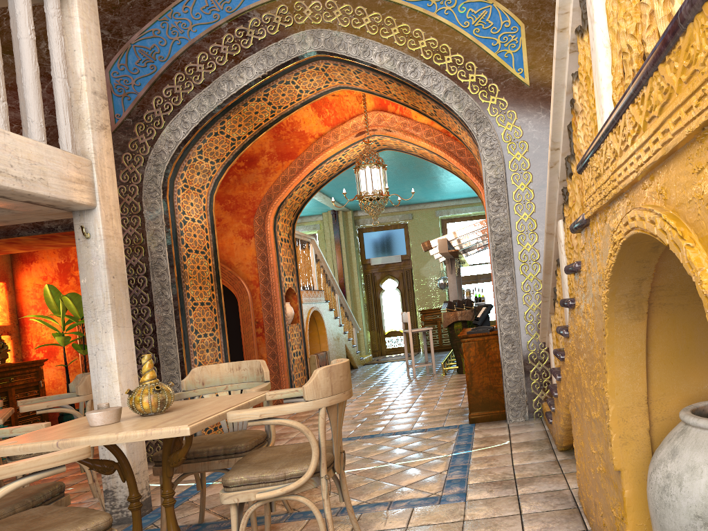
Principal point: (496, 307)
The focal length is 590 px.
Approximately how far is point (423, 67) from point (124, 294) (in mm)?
3811

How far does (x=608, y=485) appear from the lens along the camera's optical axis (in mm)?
2735

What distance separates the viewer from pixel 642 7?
5.74 ft

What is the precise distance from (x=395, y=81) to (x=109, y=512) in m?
5.10

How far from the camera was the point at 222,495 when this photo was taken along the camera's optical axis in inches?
120

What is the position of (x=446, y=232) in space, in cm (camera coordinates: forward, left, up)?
(1776, 152, 226)

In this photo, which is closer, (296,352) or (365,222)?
(296,352)

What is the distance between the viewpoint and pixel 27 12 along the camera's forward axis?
4.06 m

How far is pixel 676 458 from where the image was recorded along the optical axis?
205 centimetres

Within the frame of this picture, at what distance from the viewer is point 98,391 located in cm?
458

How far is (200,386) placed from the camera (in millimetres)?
4384

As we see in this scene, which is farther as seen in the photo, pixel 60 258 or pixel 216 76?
pixel 60 258

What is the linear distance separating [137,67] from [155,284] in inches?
96.8

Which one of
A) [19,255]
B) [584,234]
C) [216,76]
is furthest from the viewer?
[19,255]

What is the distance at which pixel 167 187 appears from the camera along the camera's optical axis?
21.9 feet

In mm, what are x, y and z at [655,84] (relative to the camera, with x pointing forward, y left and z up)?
(1399, -369, 530)

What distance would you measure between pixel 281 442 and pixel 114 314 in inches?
113

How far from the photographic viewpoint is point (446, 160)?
10004mm

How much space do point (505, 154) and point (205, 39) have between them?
3630 millimetres

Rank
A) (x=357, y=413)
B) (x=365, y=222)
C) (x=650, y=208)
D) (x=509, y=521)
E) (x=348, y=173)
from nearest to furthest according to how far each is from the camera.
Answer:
(x=650, y=208)
(x=509, y=521)
(x=357, y=413)
(x=348, y=173)
(x=365, y=222)

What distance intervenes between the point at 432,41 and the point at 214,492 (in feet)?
16.9

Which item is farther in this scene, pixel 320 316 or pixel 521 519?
pixel 320 316

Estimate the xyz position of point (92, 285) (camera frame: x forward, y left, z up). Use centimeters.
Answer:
(456, 313, 17)
